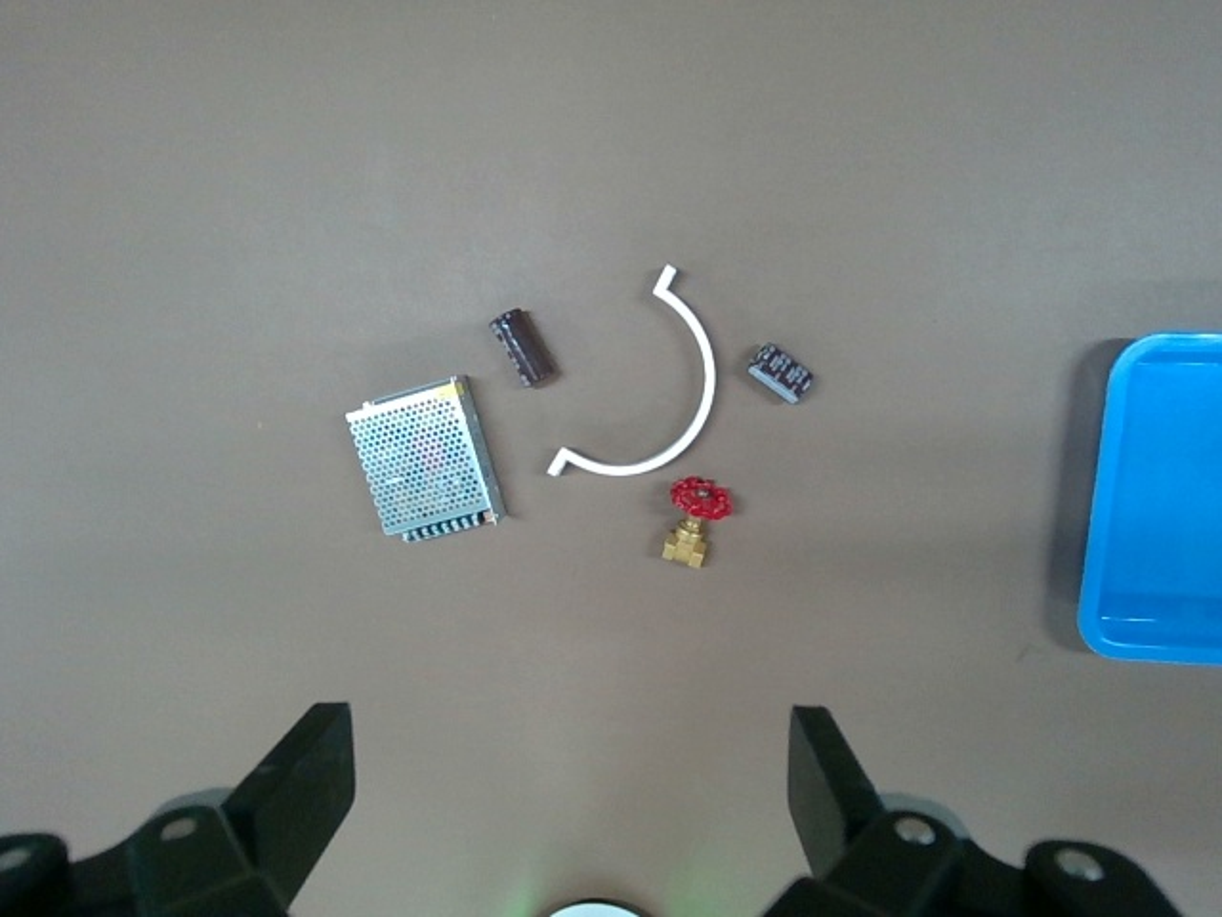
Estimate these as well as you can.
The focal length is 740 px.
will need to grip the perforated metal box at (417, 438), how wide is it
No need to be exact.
106 mm

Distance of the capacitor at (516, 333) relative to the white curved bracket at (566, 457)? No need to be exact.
111 mm

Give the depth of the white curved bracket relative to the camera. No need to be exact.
624 mm

